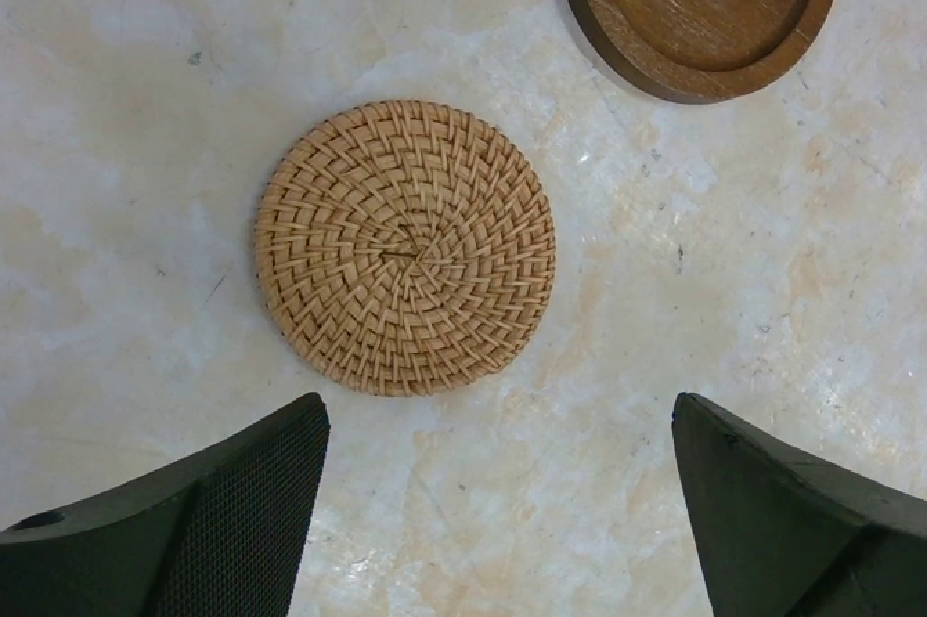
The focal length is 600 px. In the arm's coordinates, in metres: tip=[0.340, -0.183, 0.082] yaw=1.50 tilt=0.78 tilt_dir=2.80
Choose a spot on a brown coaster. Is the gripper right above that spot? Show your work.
Brown coaster: pixel (699, 51)
Where the gripper would land: (455, 366)
Offset right in the picture ≈ 0.086 m
Offset up in the picture ≈ 0.110 m
Picture right, in the arm's axes = (cos(yaw), sin(yaw)) = (cos(1.50), sin(1.50)) = (0.071, 0.997)
Picture up, in the arm's axes = (-sin(yaw), cos(yaw)) = (-0.997, 0.071)
Move = offset right × picture right + offset up × picture up = 0.086 × (0.071, 0.997) + 0.110 × (-0.997, 0.071) = (-0.104, 0.094) m
Target = tip + move = (0.340, -0.183) + (-0.104, 0.094) = (0.236, -0.089) m
Length of the move = √((-0.104)² + 0.094²) = 0.140 m
Lined up (within 0.02 m)? 0.140 ≥ 0.02, so no
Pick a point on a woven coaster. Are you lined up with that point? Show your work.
Woven coaster: pixel (406, 231)
Where the gripper would land: (455, 366)
Offset right in the picture ≈ -0.016 m
Offset up in the picture ≈ 0.046 m
Picture right, in the arm's axes = (cos(yaw), sin(yaw)) = (cos(1.50), sin(1.50)) = (0.071, 0.997)
Picture up, in the arm's axes = (-sin(yaw), cos(yaw)) = (-0.997, 0.071)
Move = offset right × picture right + offset up × picture up = -0.016 × (0.071, 0.997) + 0.046 × (-0.997, 0.071) = (-0.047, -0.013) m
Target = tip + move = (0.340, -0.183) + (-0.047, -0.013) = (0.293, -0.196) m
Length of the move = √((-0.047)² + (-0.013)²) = 0.049 m
Lined up (within 0.02 m)? 0.049 ≥ 0.02, so no
